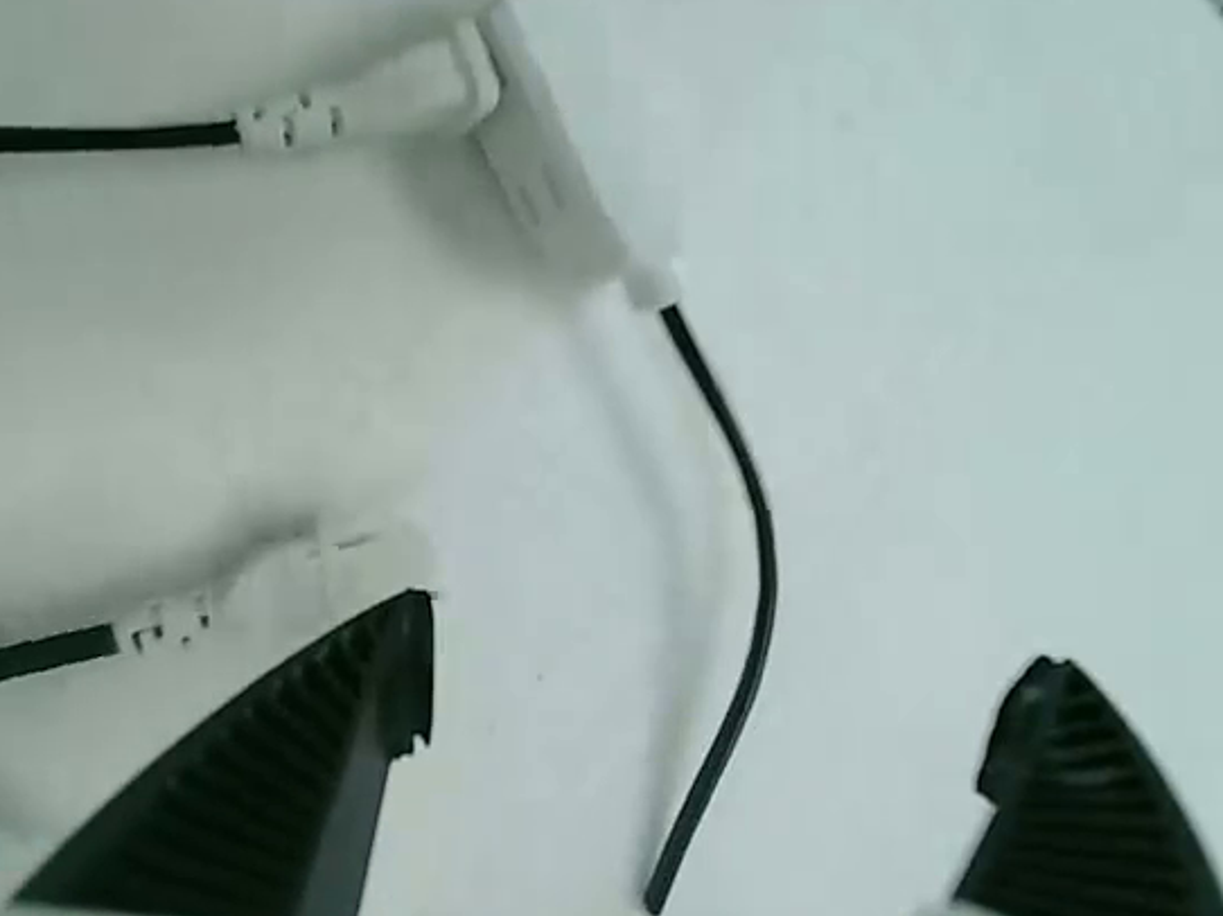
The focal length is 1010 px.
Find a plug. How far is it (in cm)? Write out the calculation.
Location: (562, 141)
Endpoints: (496, 175), (645, 124)
Apparent size = √((645 − 496)² + (175 − 124)²) = 157 px
Real size ≈ 2.7 cm
Depth = focal length × real size ÷ apparent size = 1010 × 2.7 ÷ 157 = 17.4 cm
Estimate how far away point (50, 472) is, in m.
0.168
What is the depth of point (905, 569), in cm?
21.8
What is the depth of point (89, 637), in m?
0.169
